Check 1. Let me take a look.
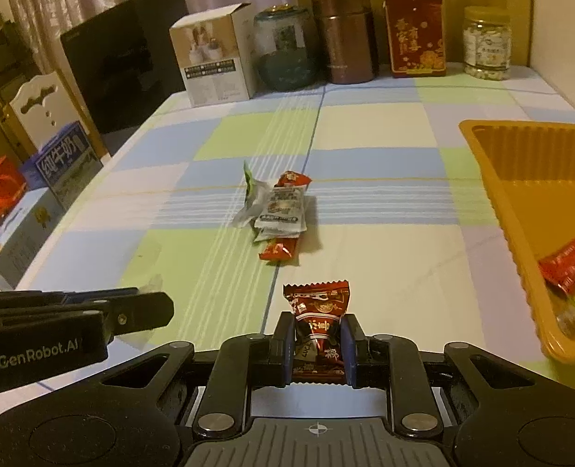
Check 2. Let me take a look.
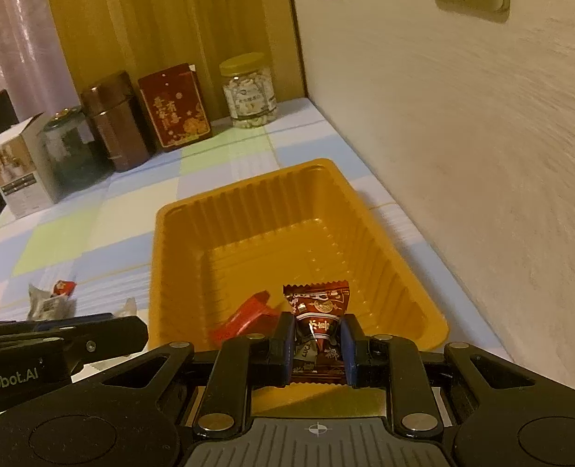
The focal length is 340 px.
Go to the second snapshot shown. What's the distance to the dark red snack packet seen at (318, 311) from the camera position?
It's 14 cm away.
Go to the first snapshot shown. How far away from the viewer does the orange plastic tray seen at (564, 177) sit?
The depth is 31 cm.
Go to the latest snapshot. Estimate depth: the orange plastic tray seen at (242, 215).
About 41 cm.
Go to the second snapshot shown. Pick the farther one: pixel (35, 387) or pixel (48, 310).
Probably pixel (48, 310).
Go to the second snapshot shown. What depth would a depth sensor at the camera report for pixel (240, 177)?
Around 54 cm.
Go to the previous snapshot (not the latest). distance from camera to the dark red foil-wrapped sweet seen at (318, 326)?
Around 14 cm.
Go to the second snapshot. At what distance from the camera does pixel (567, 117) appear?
I'd say 13 cm.
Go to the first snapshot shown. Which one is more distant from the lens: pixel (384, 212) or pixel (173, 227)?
pixel (173, 227)
